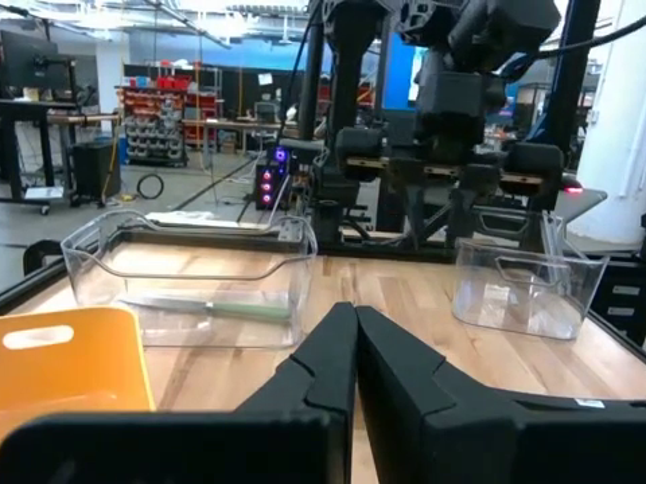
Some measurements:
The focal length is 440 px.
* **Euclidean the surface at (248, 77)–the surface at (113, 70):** 50.2 in
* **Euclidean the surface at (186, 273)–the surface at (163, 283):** 1.3 in
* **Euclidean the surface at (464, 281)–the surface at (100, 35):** 178.1 in
